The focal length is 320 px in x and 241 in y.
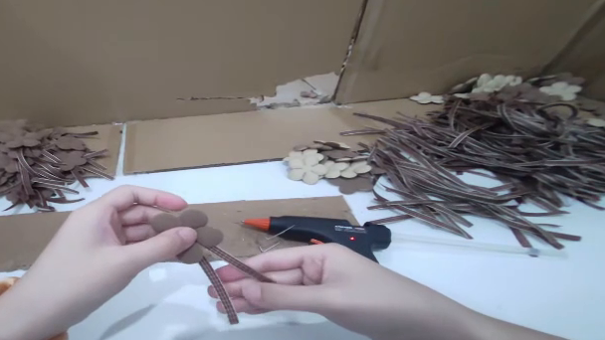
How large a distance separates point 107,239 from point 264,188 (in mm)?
232

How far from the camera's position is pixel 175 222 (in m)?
0.185

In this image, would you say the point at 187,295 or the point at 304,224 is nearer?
the point at 187,295

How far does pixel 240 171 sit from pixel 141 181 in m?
0.123

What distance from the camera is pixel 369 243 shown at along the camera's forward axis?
29.2cm

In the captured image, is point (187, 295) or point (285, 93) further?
point (285, 93)

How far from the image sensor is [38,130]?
35.4 centimetres

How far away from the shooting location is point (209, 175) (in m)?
0.376

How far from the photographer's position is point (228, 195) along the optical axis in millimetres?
348

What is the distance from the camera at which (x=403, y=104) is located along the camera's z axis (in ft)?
1.953

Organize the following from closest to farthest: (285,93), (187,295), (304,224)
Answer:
(187,295)
(304,224)
(285,93)

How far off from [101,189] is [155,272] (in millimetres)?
162

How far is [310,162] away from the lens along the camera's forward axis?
1.324ft

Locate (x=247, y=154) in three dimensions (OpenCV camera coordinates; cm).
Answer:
(-6.9, -2.7, 42.4)

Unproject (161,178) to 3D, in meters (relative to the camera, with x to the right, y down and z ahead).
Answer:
(-0.163, 0.011, 0.358)

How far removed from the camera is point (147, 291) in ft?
0.746

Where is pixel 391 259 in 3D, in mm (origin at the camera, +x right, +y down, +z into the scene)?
(73, 104, 310)

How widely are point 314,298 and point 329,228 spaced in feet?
0.424

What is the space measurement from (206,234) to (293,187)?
0.200 m

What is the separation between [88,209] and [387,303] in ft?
0.540

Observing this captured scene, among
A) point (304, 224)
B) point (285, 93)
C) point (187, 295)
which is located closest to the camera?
point (187, 295)

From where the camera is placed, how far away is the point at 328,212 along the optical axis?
0.351 m
